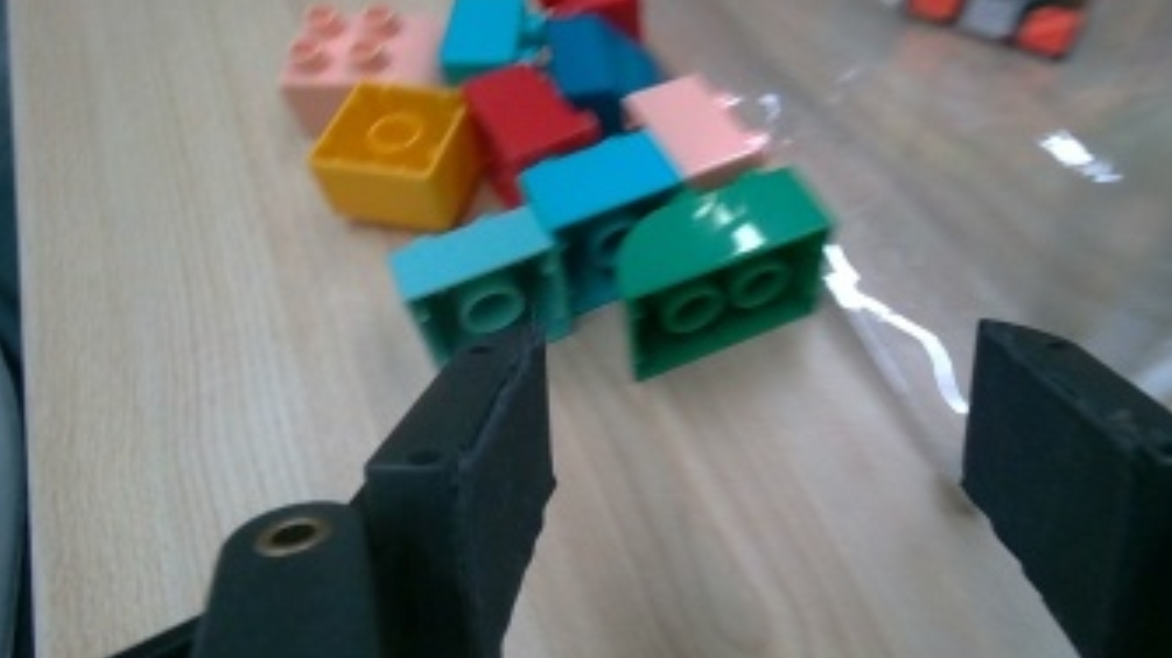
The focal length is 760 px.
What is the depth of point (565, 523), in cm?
15.5
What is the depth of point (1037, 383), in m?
0.085
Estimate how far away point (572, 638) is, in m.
0.142
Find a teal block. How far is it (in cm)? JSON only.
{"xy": [484, 295], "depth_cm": 15.8}
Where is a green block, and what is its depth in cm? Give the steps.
Location: (725, 271)
Opposite edges: (624, 303), (829, 222)
Span in the image = √((829 − 624)² + (303 − 222)²) = 220 px
True span ≈ 4.6 cm
Distance from the camera = focal length × true span / span in the image = 760 × 4.6 / 220 = 15.9 cm
